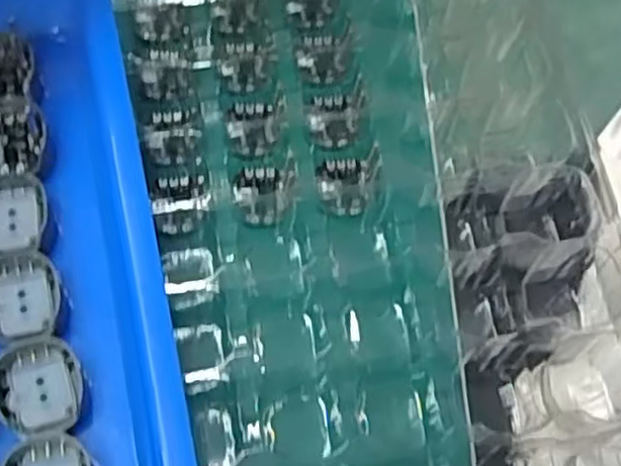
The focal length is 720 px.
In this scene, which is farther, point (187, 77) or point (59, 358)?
point (187, 77)

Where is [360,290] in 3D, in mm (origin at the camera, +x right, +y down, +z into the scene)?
(17, 21, 261)

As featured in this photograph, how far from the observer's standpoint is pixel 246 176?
0.916 ft

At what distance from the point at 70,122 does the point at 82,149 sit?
1.1cm

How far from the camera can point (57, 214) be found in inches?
9.06

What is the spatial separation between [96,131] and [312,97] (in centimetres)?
9.2

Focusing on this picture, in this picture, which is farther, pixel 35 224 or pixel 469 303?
pixel 469 303

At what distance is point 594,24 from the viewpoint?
52.35 inches

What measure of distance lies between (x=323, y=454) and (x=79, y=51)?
0.165m

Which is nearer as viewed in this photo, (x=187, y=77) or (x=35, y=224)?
(x=35, y=224)

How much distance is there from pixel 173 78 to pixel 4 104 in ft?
0.252

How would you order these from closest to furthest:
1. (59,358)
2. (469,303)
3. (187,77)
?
(59,358)
(469,303)
(187,77)

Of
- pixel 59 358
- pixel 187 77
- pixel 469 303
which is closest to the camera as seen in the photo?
pixel 59 358

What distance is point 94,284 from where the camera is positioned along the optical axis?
225 millimetres

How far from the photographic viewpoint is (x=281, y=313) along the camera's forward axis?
25.6 cm

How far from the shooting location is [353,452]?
224 mm

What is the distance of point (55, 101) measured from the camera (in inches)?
9.80

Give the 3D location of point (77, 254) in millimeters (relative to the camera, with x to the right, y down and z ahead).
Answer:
(-76, 7, 228)

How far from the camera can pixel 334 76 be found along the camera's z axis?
30.5 cm

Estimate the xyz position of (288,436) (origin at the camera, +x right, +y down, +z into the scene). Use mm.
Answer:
(-7, 67, 230)

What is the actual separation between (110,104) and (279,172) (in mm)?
68

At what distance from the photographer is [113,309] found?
0.222 meters
